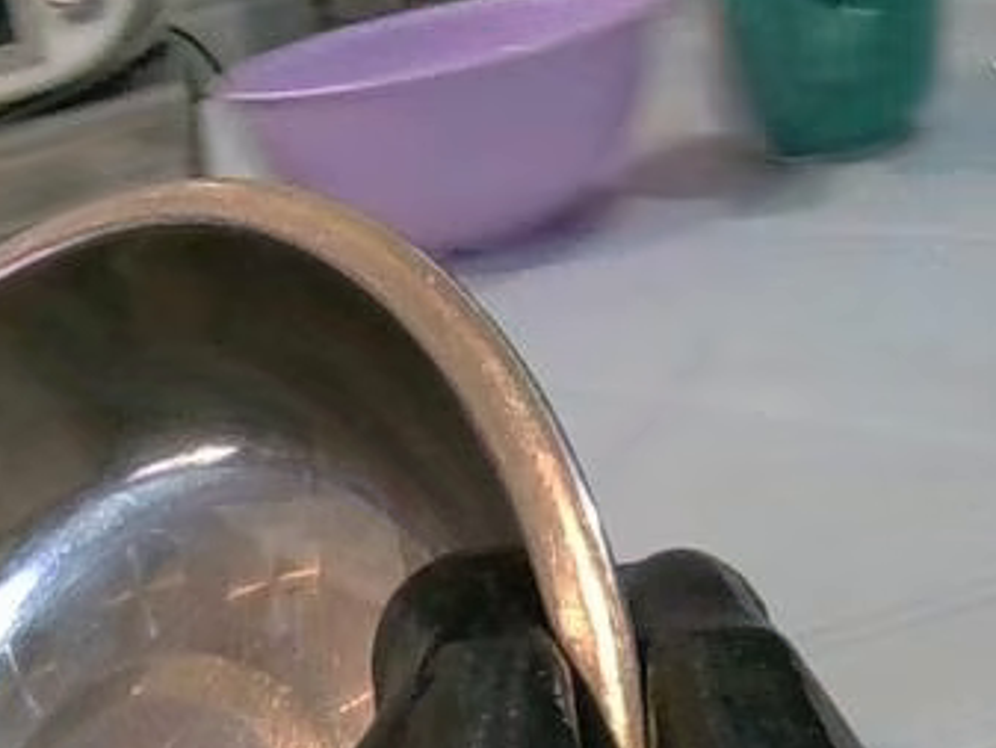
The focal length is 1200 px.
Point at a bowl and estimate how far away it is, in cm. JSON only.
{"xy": [465, 122], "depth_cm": 33.0}
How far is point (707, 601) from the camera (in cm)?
8.5
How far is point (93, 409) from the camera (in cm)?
16.0
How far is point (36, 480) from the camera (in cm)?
16.8
